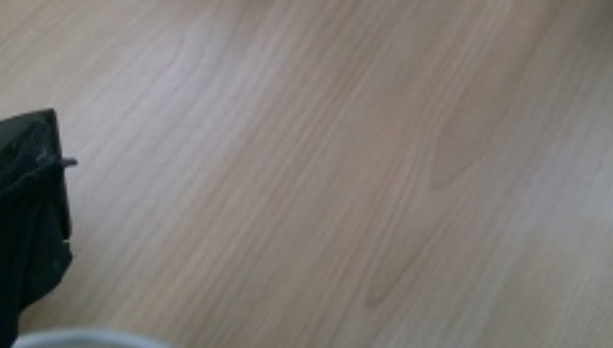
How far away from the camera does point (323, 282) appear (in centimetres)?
23.4

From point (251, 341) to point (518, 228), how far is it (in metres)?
0.128

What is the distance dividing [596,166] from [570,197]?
22mm

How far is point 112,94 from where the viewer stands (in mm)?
231

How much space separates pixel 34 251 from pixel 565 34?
27.7 cm

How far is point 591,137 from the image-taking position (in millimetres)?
274

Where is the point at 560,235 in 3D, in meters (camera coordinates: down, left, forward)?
(0.027, -0.114, 0.260)

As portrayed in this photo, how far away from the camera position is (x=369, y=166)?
24.8 centimetres

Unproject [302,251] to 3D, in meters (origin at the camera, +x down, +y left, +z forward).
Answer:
(0.031, 0.002, 0.235)

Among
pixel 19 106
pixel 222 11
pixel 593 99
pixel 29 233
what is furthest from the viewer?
pixel 593 99

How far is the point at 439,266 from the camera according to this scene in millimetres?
246

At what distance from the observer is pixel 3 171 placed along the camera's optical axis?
7.2 cm

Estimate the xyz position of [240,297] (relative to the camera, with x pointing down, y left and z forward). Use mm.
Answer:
(49, 26, 226)

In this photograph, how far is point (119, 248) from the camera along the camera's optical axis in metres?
0.220

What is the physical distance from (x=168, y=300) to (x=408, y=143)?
122 mm

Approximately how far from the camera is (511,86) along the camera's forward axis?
0.271m

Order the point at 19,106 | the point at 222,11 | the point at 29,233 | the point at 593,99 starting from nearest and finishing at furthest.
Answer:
the point at 29,233 < the point at 19,106 < the point at 222,11 < the point at 593,99

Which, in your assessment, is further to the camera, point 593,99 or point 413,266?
point 593,99

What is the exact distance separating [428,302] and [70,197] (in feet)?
0.501

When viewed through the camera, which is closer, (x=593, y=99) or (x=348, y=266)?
(x=348, y=266)

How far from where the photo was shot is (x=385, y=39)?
262 mm
